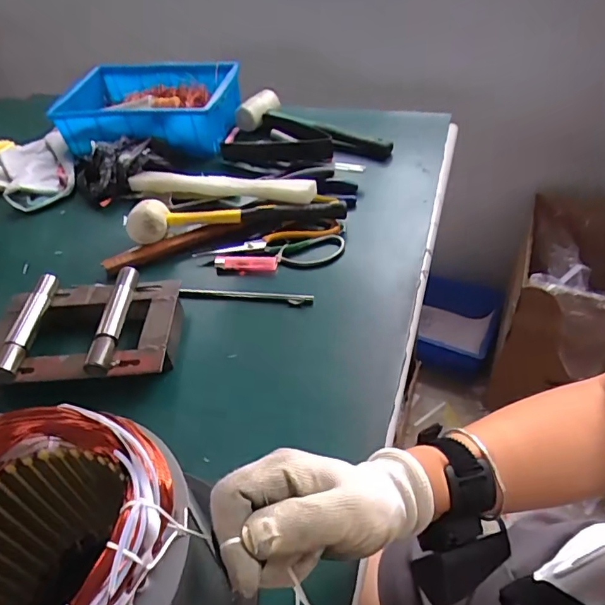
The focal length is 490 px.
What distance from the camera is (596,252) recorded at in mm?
1189

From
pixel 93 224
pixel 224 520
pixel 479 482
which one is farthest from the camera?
pixel 93 224

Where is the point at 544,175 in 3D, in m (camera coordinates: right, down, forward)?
(0.723, -0.378, 1.452)

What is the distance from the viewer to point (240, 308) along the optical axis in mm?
565

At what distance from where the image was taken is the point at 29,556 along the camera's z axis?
318 millimetres

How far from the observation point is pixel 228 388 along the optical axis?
51.0 cm

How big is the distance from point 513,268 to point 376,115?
2.746ft

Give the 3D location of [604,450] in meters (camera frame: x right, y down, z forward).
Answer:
(0.221, 0.108, 0.356)

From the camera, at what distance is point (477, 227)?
1373 millimetres

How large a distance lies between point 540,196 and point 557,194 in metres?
0.038

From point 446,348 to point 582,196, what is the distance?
19.92 inches

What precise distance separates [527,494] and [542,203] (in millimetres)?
1063

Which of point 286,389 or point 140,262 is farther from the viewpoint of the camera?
point 140,262

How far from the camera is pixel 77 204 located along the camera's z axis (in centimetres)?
75.2

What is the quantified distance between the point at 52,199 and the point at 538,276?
36.03 inches

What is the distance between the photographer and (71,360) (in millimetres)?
485

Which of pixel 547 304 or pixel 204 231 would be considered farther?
pixel 547 304

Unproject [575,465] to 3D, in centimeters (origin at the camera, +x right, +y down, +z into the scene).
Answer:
(20.0, 11.9, 35.6)

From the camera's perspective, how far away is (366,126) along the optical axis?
923mm

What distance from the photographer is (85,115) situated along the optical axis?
807 millimetres

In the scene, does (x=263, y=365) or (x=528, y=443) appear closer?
(x=528, y=443)

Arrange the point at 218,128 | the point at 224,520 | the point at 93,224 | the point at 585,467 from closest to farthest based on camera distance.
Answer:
the point at 224,520 < the point at 585,467 < the point at 93,224 < the point at 218,128

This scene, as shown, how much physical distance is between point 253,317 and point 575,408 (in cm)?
32.9
